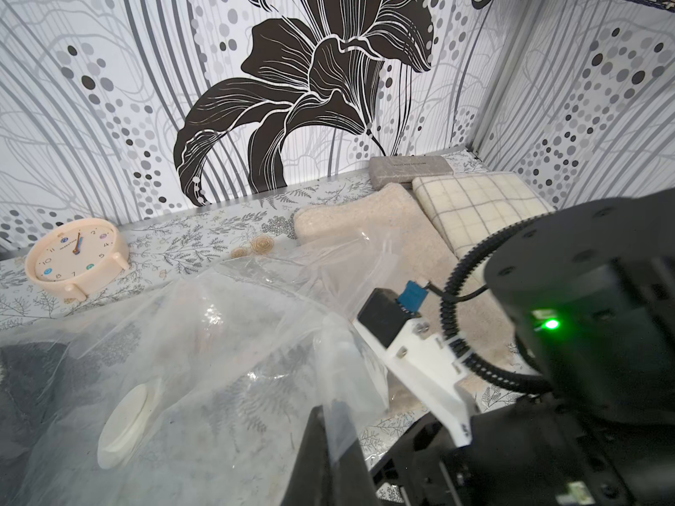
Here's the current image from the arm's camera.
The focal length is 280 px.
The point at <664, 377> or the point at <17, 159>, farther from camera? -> point at <17, 159>
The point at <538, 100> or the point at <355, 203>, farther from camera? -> point at <538, 100>
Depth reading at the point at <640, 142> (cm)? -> 45.9
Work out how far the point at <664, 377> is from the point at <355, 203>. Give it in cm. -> 42.8
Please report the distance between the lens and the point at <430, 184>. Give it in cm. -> 51.5
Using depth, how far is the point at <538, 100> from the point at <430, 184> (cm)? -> 28.8
